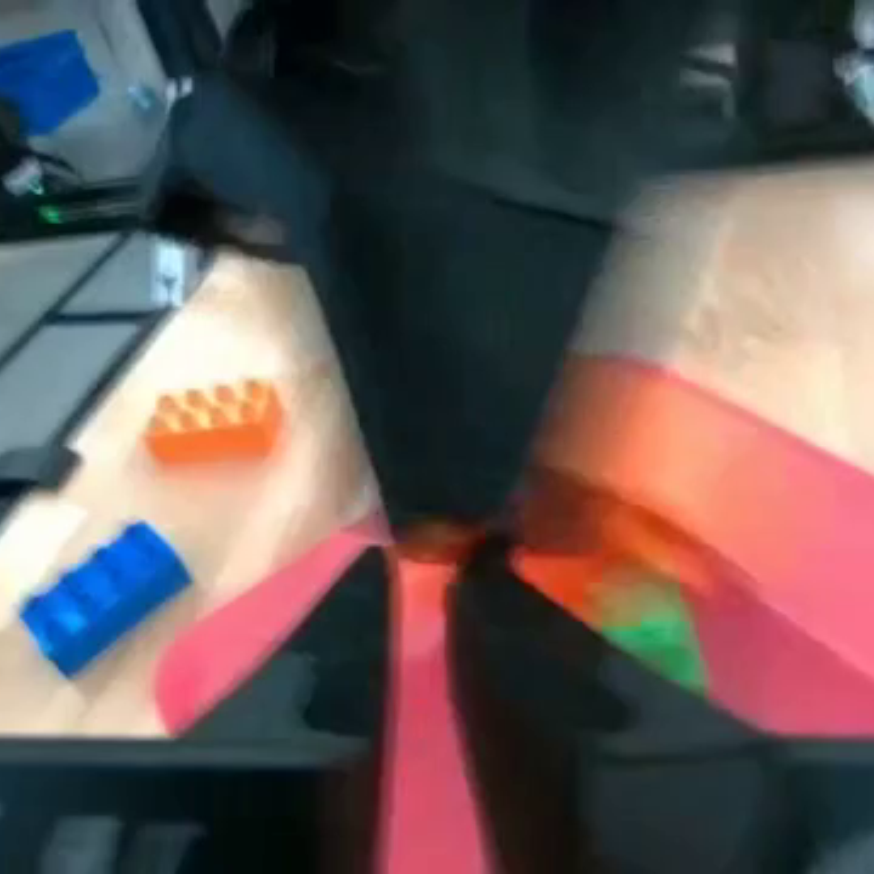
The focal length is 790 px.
Does the right half of the photo contain less or more of the blue block located at (117, 586) than the left half? less
Is less or more of the orange block located at (214, 423) found on the photo's left half than on its right half? more
